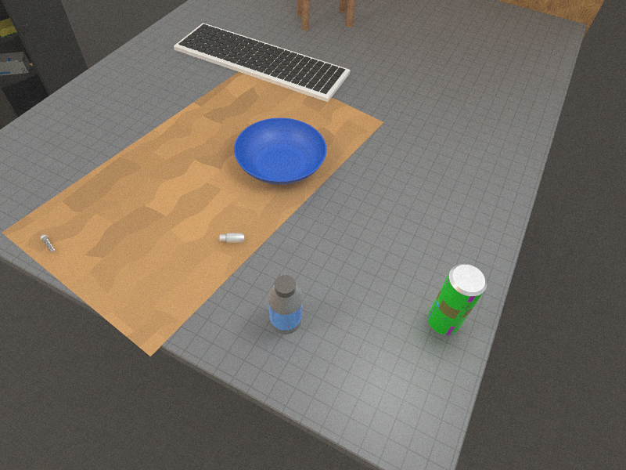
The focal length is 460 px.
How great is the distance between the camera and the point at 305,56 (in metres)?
1.16

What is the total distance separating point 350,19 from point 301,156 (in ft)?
1.77

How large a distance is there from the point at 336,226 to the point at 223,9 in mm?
829

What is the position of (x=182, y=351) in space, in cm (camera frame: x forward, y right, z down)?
(69.8, -19.8, 17.7)

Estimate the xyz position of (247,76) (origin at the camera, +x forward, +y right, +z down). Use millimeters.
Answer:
(1121, -160, -387)

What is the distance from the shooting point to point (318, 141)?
3.097ft

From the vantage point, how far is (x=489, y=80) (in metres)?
1.16

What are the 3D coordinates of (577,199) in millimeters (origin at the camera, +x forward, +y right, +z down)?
(1982, 1142, -154)

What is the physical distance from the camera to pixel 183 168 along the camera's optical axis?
36.50 inches

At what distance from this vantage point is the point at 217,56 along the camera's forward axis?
1.14m

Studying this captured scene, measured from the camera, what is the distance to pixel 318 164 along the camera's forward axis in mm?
914

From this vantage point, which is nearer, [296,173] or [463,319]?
[463,319]

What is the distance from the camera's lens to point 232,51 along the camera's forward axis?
115.3 centimetres

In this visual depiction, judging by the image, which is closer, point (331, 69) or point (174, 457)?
point (331, 69)

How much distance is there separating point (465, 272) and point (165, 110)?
74.7cm

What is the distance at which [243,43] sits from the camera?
3.860ft

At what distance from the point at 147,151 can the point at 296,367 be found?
21.85 inches

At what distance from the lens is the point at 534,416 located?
1.42 metres

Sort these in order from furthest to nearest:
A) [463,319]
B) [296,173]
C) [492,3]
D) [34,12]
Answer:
[34,12], [492,3], [296,173], [463,319]

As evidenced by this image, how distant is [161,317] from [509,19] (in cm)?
127.6

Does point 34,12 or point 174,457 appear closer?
point 174,457

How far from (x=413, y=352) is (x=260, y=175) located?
443 mm

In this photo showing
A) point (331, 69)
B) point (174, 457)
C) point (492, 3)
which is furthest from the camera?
point (492, 3)
